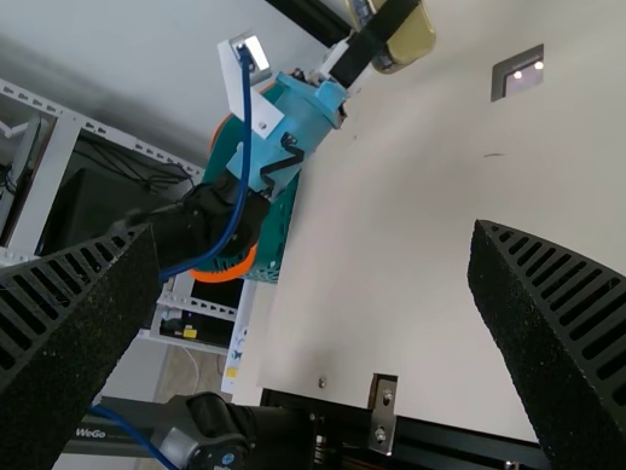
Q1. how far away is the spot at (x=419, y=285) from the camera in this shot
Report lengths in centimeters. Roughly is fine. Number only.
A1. 53

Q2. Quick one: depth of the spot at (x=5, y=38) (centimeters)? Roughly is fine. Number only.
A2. 115

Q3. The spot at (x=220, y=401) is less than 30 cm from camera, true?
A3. no

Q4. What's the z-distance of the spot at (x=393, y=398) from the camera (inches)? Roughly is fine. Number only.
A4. 20

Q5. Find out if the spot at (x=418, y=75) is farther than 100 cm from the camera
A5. no

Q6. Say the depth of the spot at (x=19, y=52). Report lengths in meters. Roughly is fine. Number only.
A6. 1.19

